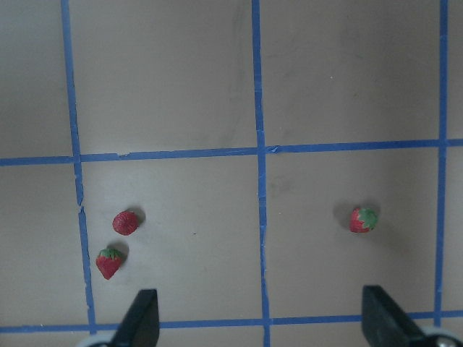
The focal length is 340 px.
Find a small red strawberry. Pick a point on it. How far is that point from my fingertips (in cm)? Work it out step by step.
Where the fingertips would meet: at (257, 295), depth ~ 16.0 cm
Small red strawberry: at (364, 218), depth ~ 42.5 cm
Ahead = object depth - fingertip depth = 42.5 - 16.0 = 26.5 cm
Right of the fingertips ~ 15.5 cm
Down from the fingertips ~ -0.2 cm
Distance = sqrt(ahead**2 + right**2 + down**2) = sqrt(26.5**2 + 15.5**2 + (-0.2)**2) = 30.7 cm
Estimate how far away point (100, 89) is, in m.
0.44
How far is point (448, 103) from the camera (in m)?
0.43
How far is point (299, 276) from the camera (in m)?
0.46
